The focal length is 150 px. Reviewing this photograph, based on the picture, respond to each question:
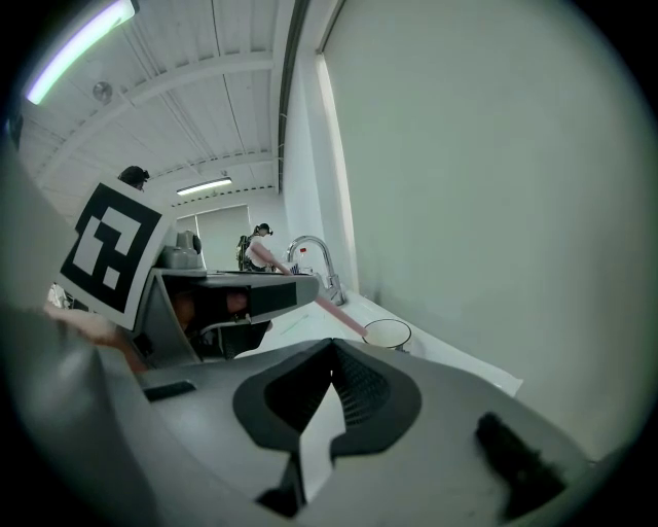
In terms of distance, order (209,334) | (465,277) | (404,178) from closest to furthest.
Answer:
(209,334), (465,277), (404,178)

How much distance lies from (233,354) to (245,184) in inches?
183.38

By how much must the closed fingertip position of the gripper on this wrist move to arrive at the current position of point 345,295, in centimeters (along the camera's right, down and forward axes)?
(5.9, 6.6, 43.8)

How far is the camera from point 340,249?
32.11 inches

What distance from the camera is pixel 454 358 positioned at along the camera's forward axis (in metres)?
0.177

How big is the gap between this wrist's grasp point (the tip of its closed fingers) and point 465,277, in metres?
0.386

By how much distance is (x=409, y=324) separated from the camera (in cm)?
28.4

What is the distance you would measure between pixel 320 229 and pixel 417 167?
55.0 centimetres

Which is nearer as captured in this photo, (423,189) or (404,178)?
(423,189)

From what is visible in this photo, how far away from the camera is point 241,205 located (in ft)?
12.544

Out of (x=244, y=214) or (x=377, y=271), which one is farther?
(x=244, y=214)

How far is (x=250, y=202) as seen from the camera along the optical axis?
3826 millimetres

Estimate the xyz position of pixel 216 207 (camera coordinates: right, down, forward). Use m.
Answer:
(-3.177, -1.528, 3.589)

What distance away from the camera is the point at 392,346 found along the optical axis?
0.194m

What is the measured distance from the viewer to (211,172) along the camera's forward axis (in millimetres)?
2387

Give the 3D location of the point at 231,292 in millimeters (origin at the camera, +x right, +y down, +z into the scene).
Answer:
(-65, 20, 90)

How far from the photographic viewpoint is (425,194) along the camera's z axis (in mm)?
373

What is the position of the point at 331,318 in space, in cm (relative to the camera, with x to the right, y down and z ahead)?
(0.0, 17.1, 46.0)

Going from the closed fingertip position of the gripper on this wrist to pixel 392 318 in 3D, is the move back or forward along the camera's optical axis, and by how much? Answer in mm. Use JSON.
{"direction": "forward", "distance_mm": 228}

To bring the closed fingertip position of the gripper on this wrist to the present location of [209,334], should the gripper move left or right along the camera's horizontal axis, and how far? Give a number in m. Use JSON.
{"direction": "left", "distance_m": 0.078}

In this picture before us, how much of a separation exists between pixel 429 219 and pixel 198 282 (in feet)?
1.577

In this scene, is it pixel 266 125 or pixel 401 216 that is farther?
pixel 266 125

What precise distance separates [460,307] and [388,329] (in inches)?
9.78

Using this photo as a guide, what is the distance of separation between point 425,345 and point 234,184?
4700mm

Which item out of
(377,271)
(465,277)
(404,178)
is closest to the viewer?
(465,277)

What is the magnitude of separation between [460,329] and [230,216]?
4924mm

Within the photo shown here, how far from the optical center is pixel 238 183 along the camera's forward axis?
135.15 inches
